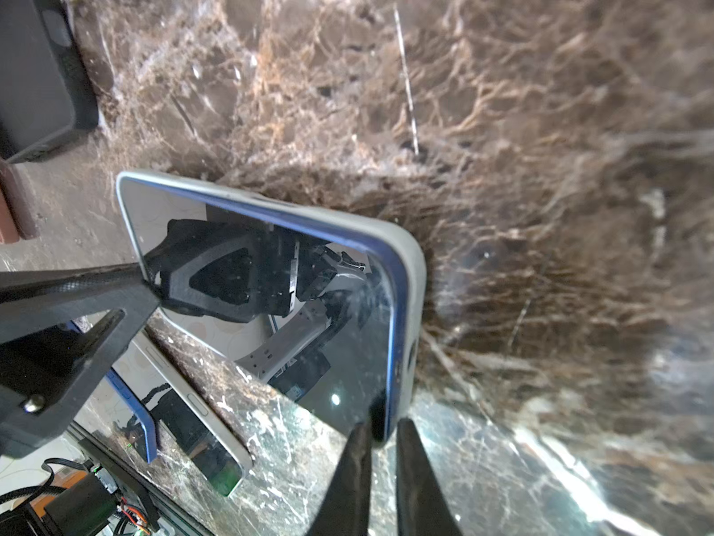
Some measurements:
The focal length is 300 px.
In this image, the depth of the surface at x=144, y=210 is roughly 140 mm.
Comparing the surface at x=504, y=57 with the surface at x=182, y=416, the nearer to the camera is the surface at x=504, y=57.
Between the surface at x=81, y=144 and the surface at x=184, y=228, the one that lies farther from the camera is the surface at x=81, y=144.
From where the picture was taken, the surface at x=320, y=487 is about 164 mm away.
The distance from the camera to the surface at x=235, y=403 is 185 mm.
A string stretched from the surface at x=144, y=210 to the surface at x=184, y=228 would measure 27 mm.
